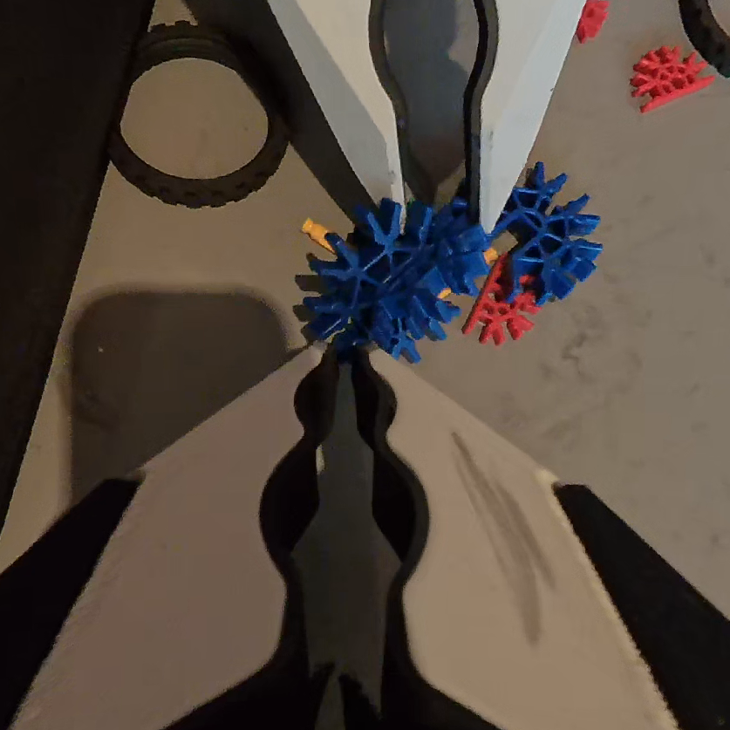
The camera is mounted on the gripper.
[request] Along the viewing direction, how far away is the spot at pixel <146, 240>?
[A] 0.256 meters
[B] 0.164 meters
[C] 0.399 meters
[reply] [B] 0.164 meters
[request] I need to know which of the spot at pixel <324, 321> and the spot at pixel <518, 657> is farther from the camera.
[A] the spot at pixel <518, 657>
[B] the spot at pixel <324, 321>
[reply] [B] the spot at pixel <324, 321>
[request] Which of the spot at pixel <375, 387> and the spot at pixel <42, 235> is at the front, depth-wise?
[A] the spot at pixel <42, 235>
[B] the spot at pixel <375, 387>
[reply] [B] the spot at pixel <375, 387>
